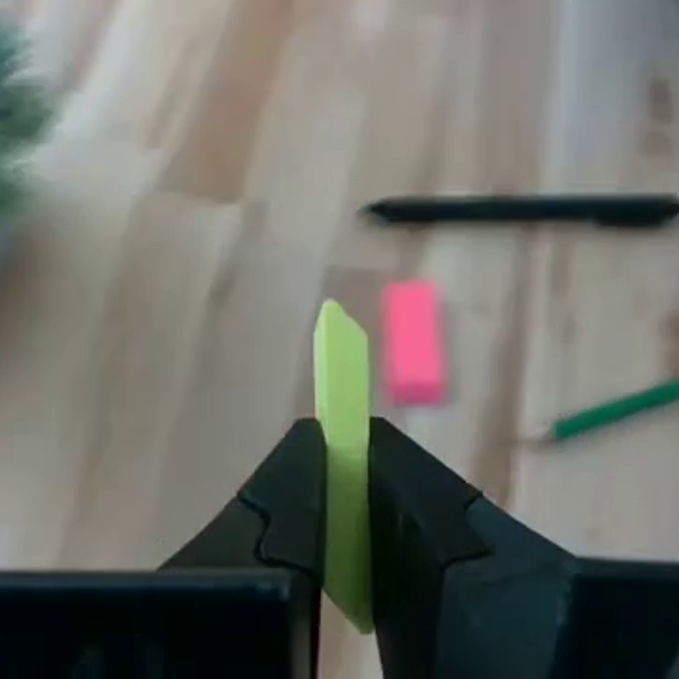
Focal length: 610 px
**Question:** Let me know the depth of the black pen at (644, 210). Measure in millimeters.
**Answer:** I'd estimate 266 millimeters.

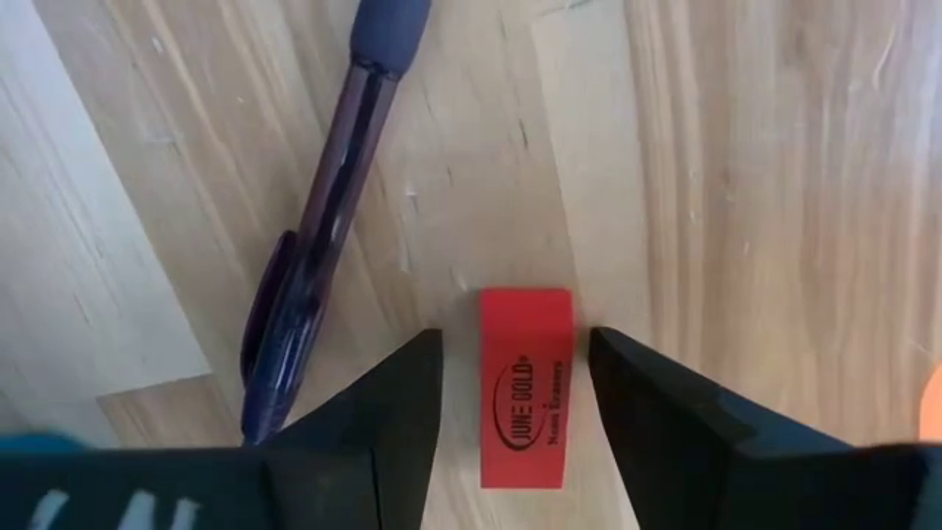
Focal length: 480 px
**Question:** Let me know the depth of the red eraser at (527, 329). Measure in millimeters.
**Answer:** I'd estimate 99 millimeters.

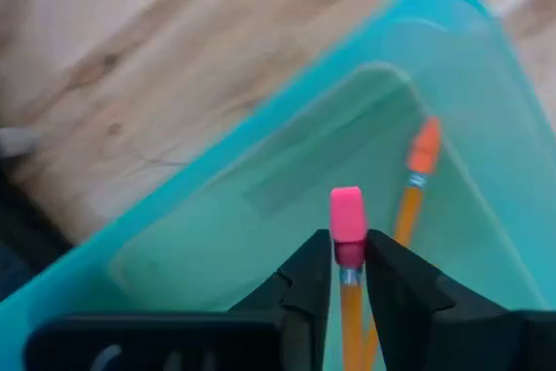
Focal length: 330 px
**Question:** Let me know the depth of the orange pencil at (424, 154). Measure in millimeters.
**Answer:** I'd estimate 155 millimeters.

